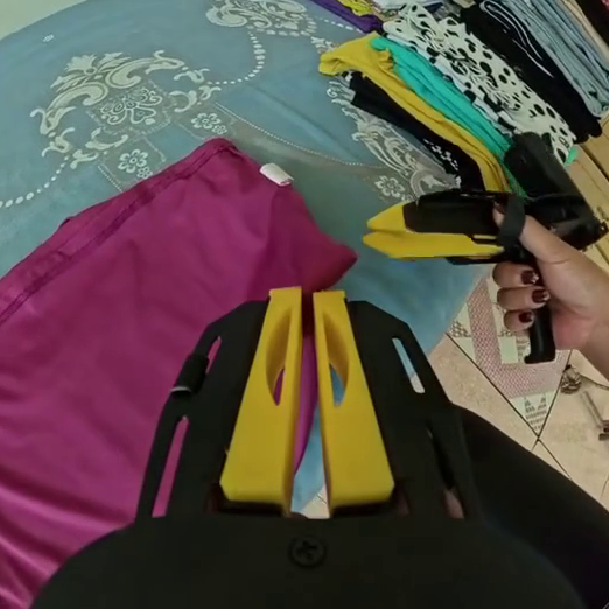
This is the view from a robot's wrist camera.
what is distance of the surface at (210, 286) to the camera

Approximately 33.3 centimeters.

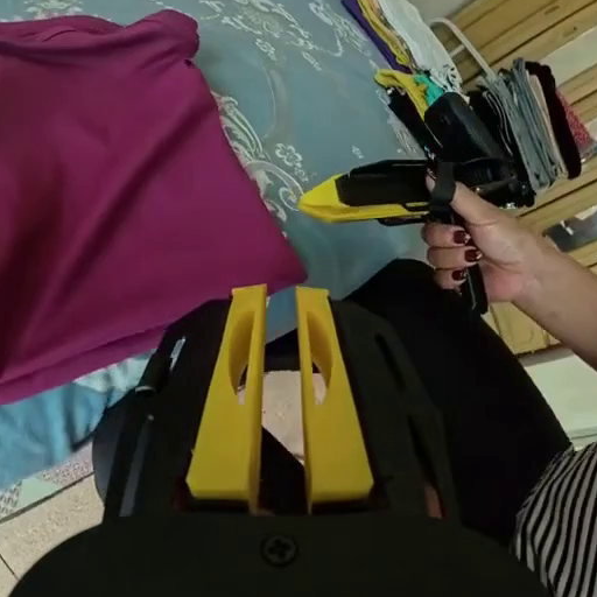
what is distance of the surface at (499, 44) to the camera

Approximately 124.9 centimeters.

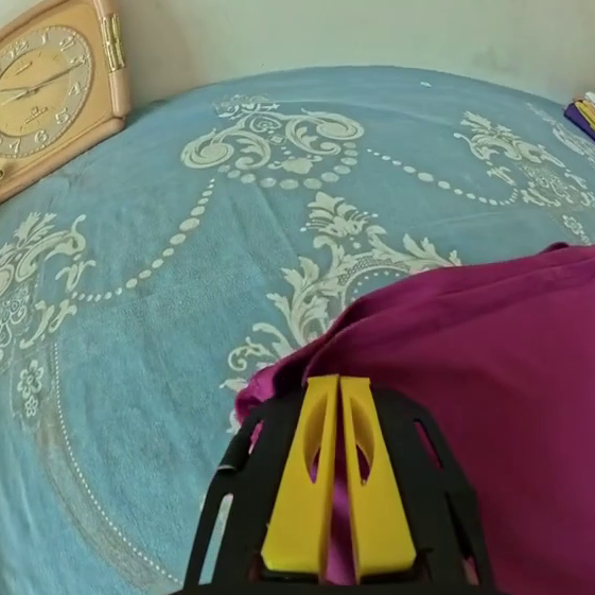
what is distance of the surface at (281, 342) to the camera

Approximately 23.4 centimeters.

